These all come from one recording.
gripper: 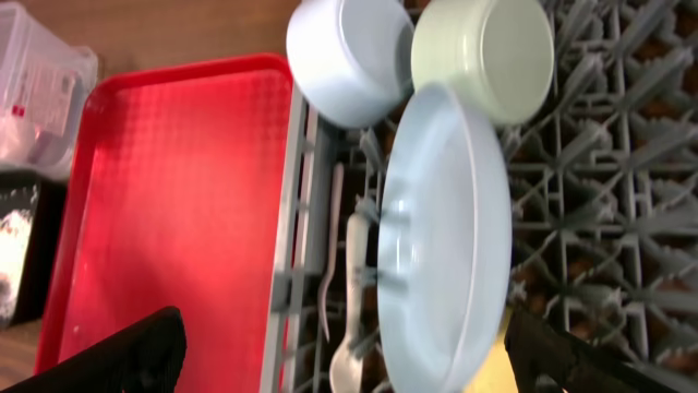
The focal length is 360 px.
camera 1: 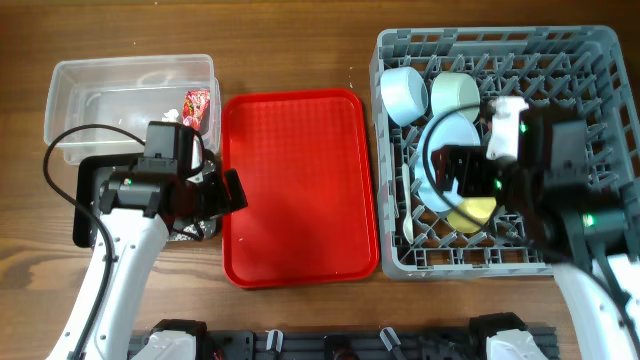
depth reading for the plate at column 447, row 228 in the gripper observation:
237 mm
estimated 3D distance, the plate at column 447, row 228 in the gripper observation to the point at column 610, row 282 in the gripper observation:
164 mm
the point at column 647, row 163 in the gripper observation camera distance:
279 mm
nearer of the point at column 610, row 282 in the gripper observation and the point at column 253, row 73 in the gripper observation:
The point at column 610, row 282 in the gripper observation
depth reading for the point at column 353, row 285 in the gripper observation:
318 mm
